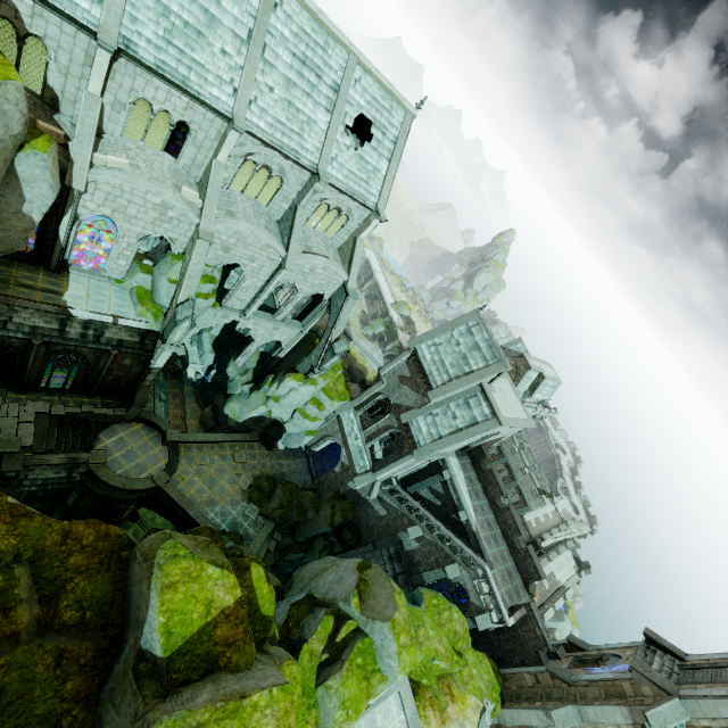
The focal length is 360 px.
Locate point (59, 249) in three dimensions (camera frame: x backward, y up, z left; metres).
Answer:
(-19.59, 6.15, 16.38)

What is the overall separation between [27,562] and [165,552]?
10.9 ft

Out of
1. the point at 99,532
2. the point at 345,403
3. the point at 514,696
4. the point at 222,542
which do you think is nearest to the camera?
the point at 99,532

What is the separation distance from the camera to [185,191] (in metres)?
20.3

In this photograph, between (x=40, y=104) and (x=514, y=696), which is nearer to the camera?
(x=40, y=104)

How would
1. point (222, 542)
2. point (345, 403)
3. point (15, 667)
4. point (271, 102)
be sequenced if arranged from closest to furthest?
point (15, 667), point (222, 542), point (271, 102), point (345, 403)

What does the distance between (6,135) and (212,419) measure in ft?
98.4

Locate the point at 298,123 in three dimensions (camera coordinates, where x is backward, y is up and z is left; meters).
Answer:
(-22.44, 14.83, 4.03)

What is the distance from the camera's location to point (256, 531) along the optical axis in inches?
1171

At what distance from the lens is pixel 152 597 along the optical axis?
9305mm

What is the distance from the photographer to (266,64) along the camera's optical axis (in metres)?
20.3

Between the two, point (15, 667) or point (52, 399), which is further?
point (52, 399)

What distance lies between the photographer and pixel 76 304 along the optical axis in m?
20.6

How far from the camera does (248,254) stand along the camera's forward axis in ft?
79.7

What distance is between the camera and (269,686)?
27.5 ft

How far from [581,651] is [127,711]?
2778 cm

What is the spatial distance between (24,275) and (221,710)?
22662 mm

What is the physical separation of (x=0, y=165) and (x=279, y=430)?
25814 millimetres

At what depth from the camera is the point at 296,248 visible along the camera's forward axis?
83.0 feet

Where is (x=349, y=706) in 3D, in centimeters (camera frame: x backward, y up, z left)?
(-1382, -1302, 54)

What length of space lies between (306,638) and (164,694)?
823 centimetres

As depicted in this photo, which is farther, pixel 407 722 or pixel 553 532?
pixel 553 532

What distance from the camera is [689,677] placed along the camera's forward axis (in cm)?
1916
